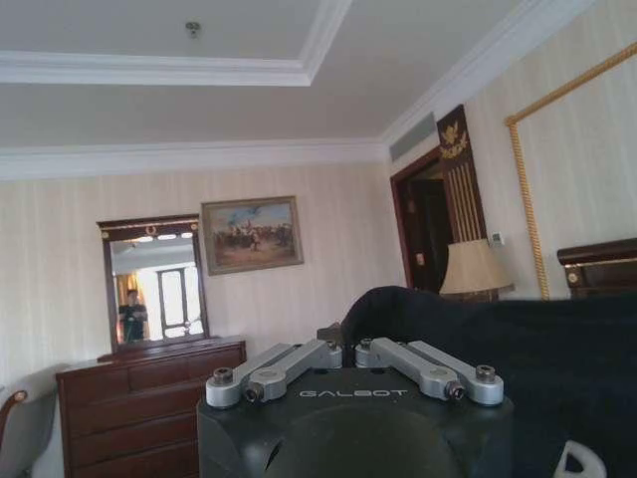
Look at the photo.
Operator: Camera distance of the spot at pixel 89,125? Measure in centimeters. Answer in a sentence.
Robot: The camera sees the spot at pixel 89,125 at a depth of 272 cm.
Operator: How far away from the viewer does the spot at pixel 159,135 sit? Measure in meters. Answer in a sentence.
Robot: Relative to the camera, the spot at pixel 159,135 sits at a depth of 3.04 m.
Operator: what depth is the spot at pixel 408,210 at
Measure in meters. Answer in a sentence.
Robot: Along the camera's viewing axis, the spot at pixel 408,210 is 3.64 m out.
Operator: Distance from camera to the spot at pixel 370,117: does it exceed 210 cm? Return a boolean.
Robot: True
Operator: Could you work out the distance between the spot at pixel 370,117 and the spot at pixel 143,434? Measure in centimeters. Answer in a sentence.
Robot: In the real scene, the spot at pixel 370,117 and the spot at pixel 143,434 are separated by 286 cm, point to point.
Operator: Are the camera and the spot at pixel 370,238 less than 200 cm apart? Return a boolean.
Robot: False
